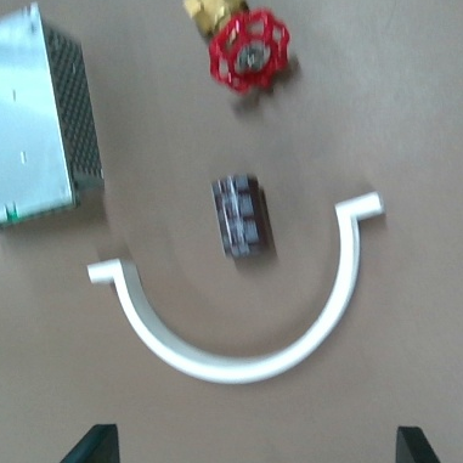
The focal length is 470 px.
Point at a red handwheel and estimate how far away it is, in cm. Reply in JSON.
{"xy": [249, 50], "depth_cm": 27.0}
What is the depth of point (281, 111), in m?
0.303
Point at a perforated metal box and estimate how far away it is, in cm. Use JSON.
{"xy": [9, 79], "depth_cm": 31.1}
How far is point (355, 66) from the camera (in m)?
0.290
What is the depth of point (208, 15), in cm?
29.0
